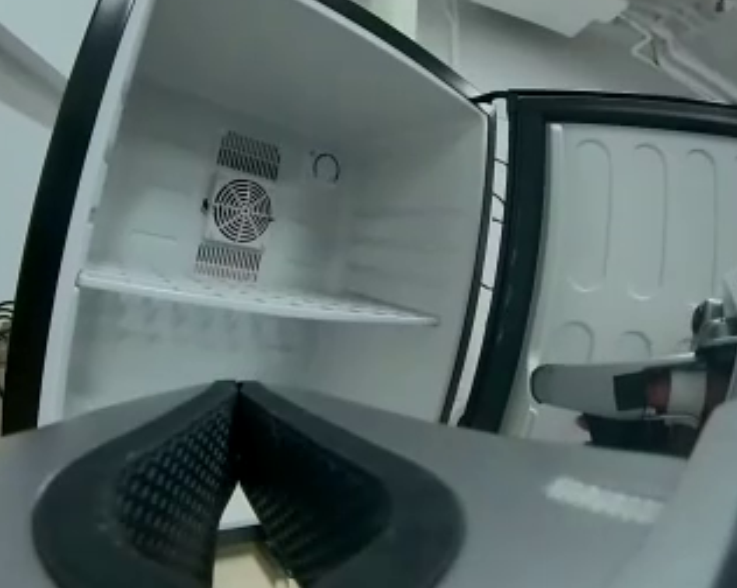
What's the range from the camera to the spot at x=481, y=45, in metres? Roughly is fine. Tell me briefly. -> 2.02m or so.
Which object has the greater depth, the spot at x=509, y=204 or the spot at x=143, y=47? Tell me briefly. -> It would be the spot at x=509, y=204.
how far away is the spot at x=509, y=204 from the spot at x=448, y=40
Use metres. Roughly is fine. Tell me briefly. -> About 2.21m apart.
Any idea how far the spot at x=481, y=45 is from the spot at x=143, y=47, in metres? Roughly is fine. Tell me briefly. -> Looks like 2.44m.
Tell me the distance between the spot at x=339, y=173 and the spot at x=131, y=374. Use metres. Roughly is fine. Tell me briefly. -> Roughly 0.39m.
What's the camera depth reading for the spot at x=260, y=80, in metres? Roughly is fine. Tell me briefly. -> Depth: 0.31m.
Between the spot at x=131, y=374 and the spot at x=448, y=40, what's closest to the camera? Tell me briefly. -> The spot at x=131, y=374 is closer to the camera.
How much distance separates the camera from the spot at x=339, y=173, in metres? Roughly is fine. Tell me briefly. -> 0.50m.
